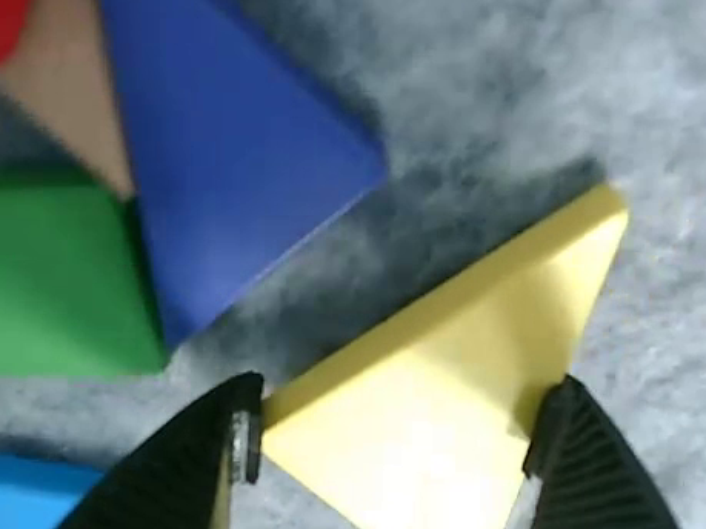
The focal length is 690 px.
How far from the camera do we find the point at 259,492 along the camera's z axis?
14.9 centimetres

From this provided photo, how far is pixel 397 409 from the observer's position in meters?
0.112

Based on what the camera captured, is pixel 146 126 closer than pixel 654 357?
Yes

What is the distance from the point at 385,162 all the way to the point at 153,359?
0.053 m

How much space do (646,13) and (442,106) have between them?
0.095 feet

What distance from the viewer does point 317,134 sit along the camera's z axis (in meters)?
0.093

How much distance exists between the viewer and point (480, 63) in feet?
0.315

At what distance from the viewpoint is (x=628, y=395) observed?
127 mm

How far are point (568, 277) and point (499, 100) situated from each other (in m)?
0.027

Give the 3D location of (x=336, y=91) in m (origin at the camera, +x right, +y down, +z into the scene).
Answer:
(-0.002, -0.025, 0.099)

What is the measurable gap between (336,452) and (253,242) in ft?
0.129

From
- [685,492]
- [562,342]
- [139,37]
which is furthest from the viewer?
[685,492]

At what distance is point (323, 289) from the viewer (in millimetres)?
118

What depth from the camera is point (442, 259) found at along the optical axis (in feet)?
0.372

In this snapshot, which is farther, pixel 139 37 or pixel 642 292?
pixel 642 292

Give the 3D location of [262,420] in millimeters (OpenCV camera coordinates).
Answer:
(-15, 26, 114)

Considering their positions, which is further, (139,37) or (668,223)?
(668,223)

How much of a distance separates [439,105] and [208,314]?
48 millimetres

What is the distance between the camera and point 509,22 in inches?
3.66

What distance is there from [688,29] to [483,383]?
5.8cm

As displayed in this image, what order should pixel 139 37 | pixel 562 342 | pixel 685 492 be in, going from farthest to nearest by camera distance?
pixel 685 492 > pixel 562 342 > pixel 139 37

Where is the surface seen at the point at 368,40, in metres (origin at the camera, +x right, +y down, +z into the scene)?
(0.002, -0.031, 0.095)

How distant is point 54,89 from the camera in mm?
91
